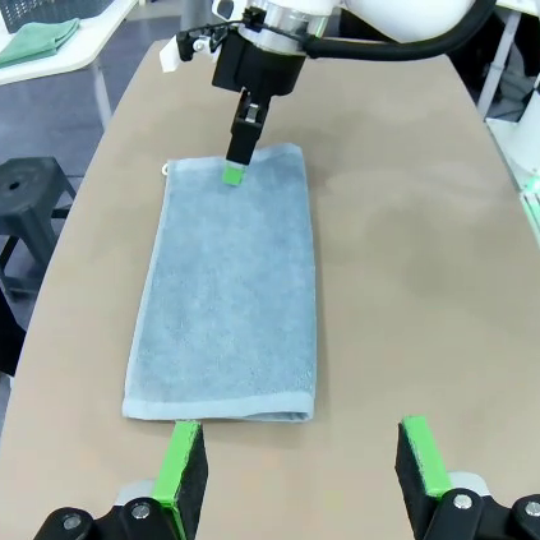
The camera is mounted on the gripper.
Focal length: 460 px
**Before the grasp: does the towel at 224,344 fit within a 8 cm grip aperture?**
No

